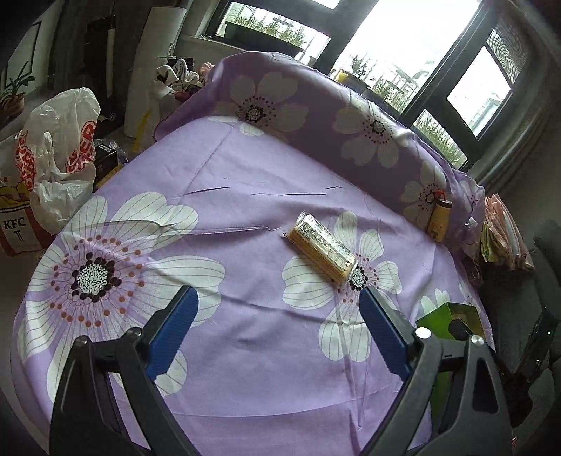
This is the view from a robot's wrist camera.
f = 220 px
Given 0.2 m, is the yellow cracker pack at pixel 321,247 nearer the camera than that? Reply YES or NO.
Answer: NO
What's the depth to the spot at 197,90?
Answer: In camera coordinates, the spot at 197,90 has a depth of 0.389 m.
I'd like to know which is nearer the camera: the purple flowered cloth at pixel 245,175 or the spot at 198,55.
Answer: Looking at the purple flowered cloth at pixel 245,175 and the spot at 198,55, what sits nearer the lens is the purple flowered cloth at pixel 245,175.
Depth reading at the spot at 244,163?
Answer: Along the camera's viewing axis, the spot at 244,163 is 0.340 m out.
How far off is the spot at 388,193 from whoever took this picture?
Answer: The distance from the camera to the spot at 388,193 is 0.566 m.
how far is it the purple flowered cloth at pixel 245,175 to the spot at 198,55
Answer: A straight line from the purple flowered cloth at pixel 245,175 to the spot at 198,55 would be 0.935 m long.
